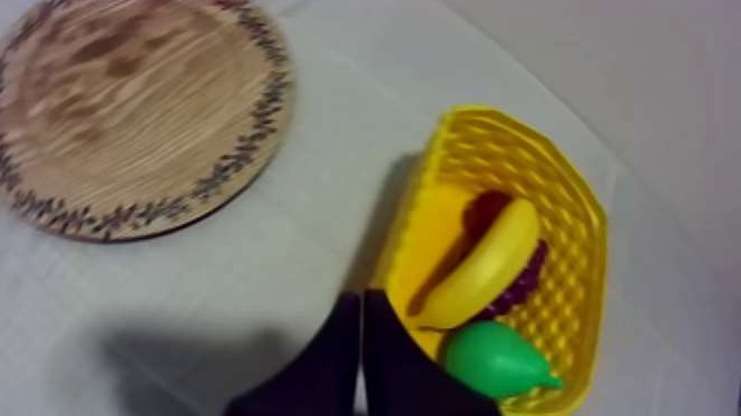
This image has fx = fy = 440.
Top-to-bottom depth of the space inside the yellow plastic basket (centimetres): 10.6
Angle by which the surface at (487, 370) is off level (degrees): 41
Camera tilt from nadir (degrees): 32
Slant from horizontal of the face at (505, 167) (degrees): 84
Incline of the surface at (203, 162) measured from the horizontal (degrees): 9
